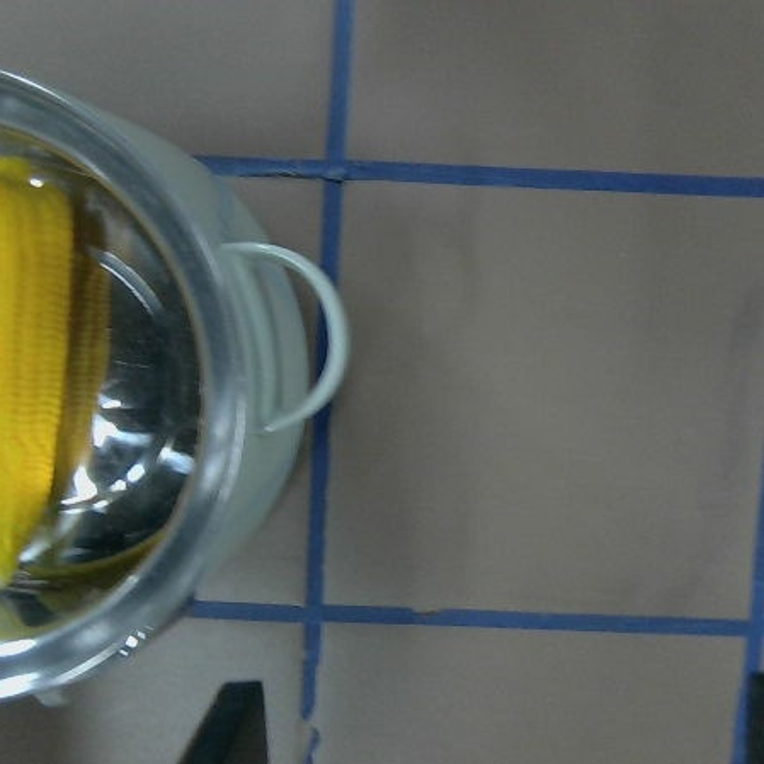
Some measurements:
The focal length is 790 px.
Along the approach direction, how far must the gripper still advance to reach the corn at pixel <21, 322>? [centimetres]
17.4 centimetres.
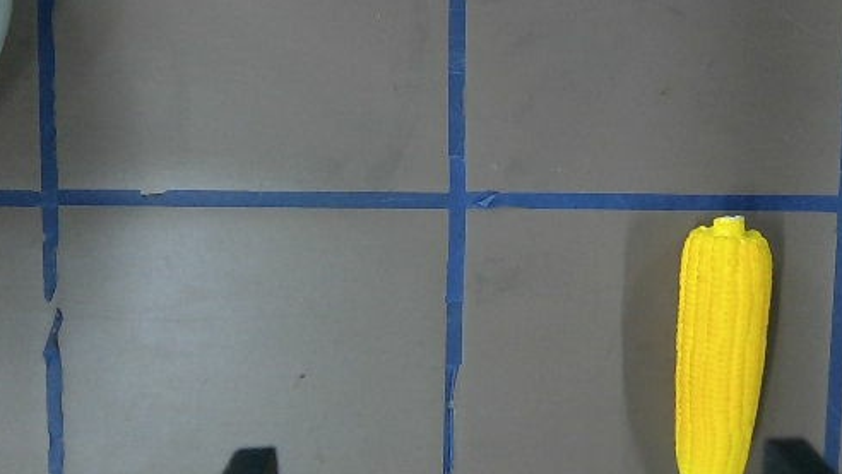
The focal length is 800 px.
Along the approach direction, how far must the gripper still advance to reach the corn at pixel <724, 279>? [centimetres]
27.9 centimetres.
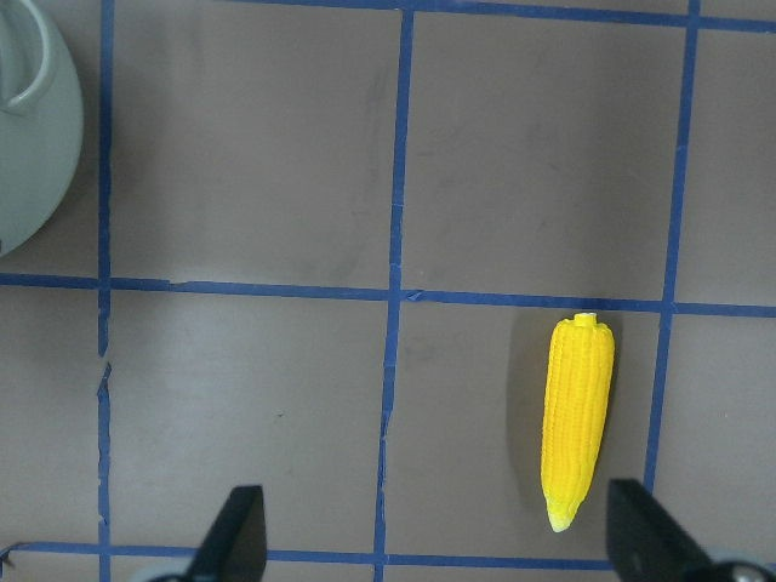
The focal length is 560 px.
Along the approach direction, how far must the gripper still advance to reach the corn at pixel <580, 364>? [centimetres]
28.3 centimetres.
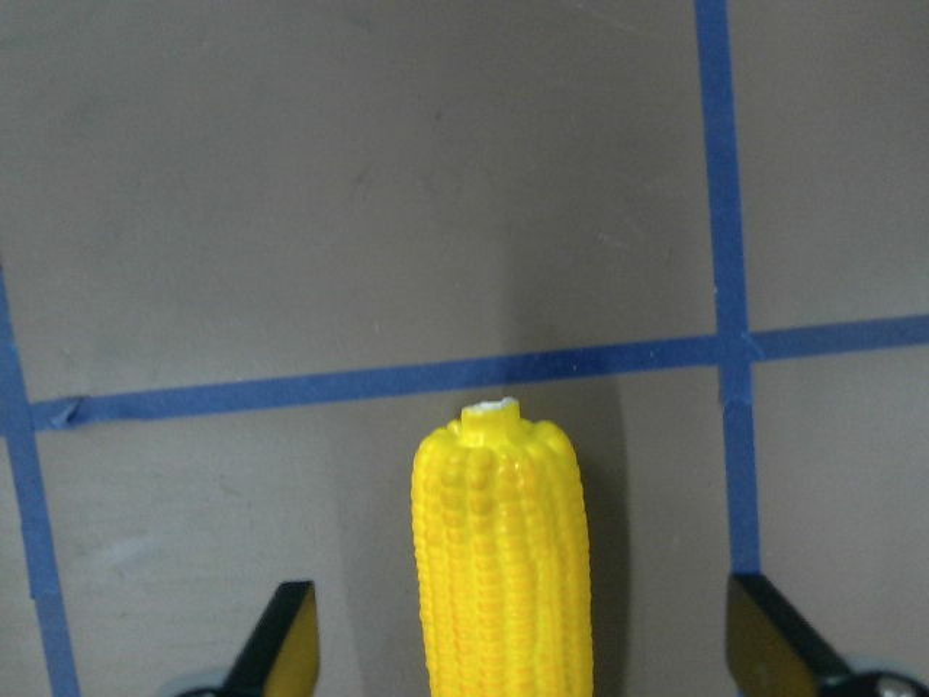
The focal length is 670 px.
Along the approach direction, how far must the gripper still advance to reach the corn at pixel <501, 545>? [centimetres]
1.9 centimetres.
